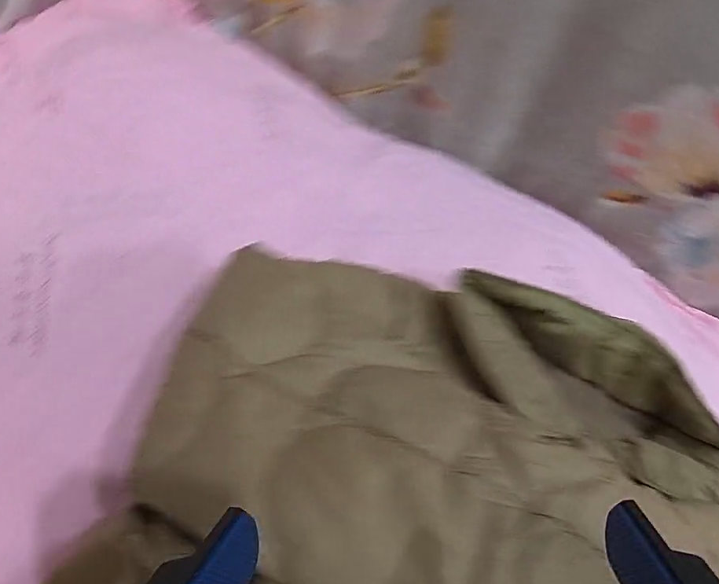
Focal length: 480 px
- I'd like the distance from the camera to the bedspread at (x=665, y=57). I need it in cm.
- Roughly 37.2 cm.
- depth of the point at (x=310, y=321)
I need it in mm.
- About 284 mm.
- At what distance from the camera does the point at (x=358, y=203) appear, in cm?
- It's 42.9 cm away.
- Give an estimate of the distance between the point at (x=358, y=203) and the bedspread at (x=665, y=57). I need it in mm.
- It's about 338 mm.
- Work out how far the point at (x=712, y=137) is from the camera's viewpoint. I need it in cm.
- It's 40.2 cm away.
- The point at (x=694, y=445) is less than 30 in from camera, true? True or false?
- true
